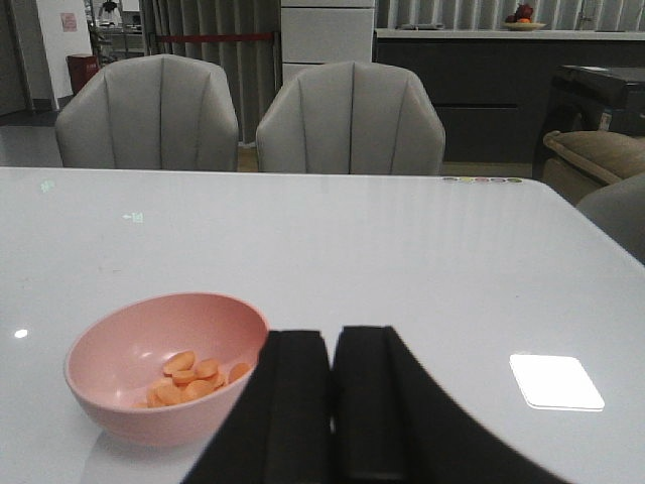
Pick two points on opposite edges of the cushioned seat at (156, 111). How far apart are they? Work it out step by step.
Actual size ~ 41.4 cm
Edges: (63, 110), (234, 113)
Size in pixels = sqrt((234 - 63)**2 + (113 - 110)**2) = 171 px
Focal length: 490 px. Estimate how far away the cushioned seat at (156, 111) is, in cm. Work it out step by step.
Depth = focal length * actual size / size in pixels = 490 * 41.4 / 171 = 118.6 cm
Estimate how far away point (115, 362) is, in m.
0.373
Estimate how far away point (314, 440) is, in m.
0.080
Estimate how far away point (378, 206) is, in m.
0.763
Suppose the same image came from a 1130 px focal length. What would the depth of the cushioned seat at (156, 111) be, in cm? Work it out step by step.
Depth = focal length * actual size / size in pixels = 1130 * 41.4 / 171 = 273.6 cm
